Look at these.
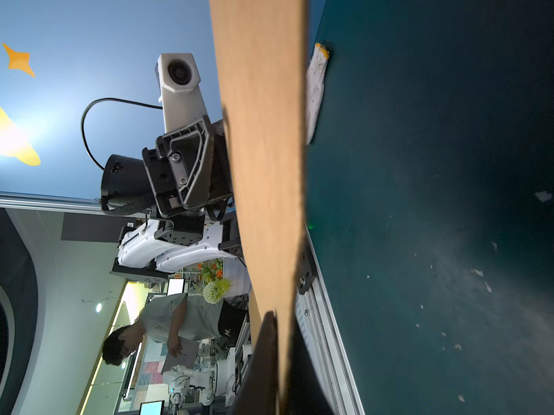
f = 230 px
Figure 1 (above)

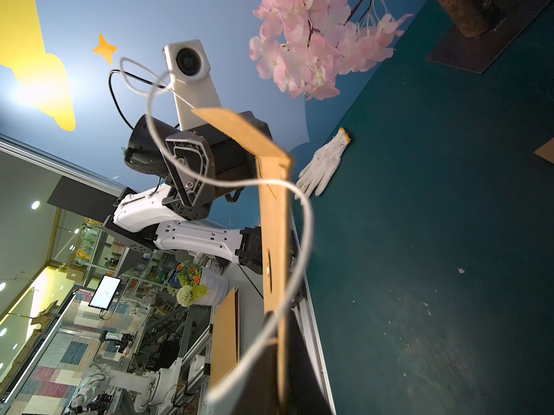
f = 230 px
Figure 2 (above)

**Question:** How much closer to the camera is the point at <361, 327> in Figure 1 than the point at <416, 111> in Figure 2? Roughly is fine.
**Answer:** 7 inches

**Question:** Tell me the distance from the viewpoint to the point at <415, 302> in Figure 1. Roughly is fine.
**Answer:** approximately 8 inches

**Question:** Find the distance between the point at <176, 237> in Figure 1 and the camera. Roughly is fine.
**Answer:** approximately 14 inches

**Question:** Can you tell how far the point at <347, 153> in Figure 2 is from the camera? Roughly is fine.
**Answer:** approximately 24 inches

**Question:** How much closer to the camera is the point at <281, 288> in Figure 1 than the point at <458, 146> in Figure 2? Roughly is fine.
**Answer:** 11 inches

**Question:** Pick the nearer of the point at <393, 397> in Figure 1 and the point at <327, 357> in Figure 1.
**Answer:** the point at <393, 397> in Figure 1

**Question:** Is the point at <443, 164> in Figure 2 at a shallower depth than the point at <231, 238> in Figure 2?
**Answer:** yes

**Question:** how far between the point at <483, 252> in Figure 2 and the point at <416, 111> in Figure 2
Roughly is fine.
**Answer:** approximately 11 inches

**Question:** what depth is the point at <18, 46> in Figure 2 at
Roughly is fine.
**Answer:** approximately 22 inches

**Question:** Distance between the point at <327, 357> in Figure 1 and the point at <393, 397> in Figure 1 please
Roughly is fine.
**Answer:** approximately 5 inches

